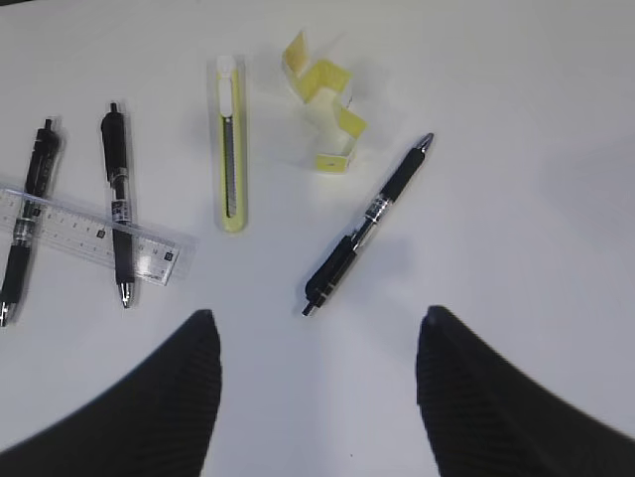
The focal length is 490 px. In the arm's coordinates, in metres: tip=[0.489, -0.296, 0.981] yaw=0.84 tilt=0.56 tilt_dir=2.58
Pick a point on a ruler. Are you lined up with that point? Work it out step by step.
Ruler: pixel (69, 229)
Spot straight below the gripper: (341, 297)
Gap right in the image ~ -0.184 m
Gap up in the image ~ 0.048 m
Image right, in the arm's axes = (cos(yaw), sin(yaw)) = (cos(0.84), sin(0.84)) = (0.667, 0.745)
Image up, in the arm's axes = (-sin(yaw), cos(yaw)) = (-0.745, 0.667)
Move = gap right * image right + gap up * image up = -0.184 * (0.667, 0.745) + 0.048 * (-0.745, 0.667) = (-0.158, -0.105) m
Target = tip + move = (0.489, -0.296) + (-0.158, -0.105) = (0.331, -0.401) m
Distance to move = sqrt((-0.158)**2 + (-0.105)**2) = 0.190 m
Lined up (within 0.02 m)? 0.190 >= 0.02, so no
